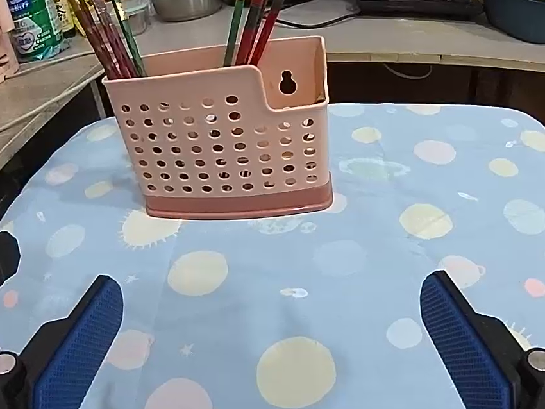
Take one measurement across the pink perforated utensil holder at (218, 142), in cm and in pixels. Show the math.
True size ≈ 16.0 cm
Edge pixels: (211, 46), (231, 218)
Size in the image = √((231 - 211)² + (218 - 46)²) = 173 px
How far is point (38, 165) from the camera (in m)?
0.546
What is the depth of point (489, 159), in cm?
39.6
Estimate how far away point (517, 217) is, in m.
0.321
